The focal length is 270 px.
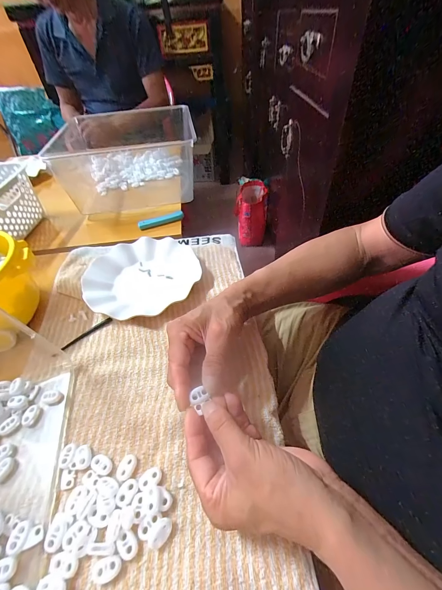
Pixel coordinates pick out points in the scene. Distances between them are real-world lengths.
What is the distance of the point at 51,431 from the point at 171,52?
5.680 ft

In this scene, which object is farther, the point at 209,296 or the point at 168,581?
the point at 209,296

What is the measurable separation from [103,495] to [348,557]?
0.672ft

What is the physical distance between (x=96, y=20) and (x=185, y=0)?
0.587m

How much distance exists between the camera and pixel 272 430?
0.945 ft

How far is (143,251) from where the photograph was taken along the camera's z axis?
19.51 inches

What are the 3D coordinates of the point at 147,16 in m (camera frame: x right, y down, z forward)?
(-0.328, -1.241, 1.205)

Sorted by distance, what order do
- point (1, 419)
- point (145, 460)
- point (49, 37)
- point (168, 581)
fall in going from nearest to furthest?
1. point (168, 581)
2. point (145, 460)
3. point (1, 419)
4. point (49, 37)

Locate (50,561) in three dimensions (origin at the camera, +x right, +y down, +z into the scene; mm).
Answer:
(-143, 224, 227)

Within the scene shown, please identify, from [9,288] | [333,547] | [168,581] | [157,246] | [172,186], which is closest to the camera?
[333,547]

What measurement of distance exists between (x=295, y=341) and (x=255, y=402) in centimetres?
15.5

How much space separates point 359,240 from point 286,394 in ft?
0.807

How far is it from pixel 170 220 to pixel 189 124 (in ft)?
1.237

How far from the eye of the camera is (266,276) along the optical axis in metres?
0.358

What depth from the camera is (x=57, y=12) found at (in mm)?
858

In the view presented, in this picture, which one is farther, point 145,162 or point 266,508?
point 145,162

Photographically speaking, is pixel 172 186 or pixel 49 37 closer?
pixel 172 186

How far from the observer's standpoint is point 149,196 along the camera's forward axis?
71.0 cm

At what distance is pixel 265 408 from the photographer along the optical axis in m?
0.302

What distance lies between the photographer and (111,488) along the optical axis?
25.2cm

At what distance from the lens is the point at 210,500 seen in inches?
8.26

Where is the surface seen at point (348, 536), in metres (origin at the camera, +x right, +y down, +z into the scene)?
(0.082, 0.155, 0.174)

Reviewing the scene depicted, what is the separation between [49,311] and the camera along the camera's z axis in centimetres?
41.7
